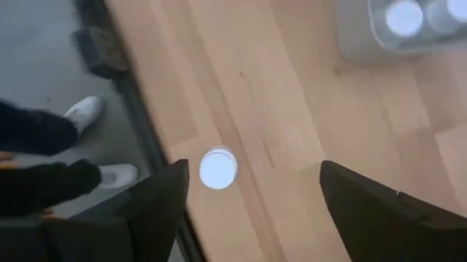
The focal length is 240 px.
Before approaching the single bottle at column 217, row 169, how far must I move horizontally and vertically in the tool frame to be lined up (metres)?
0.025 metres left / 0.062 metres down
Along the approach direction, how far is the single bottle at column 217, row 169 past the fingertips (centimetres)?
About 10.9 centimetres
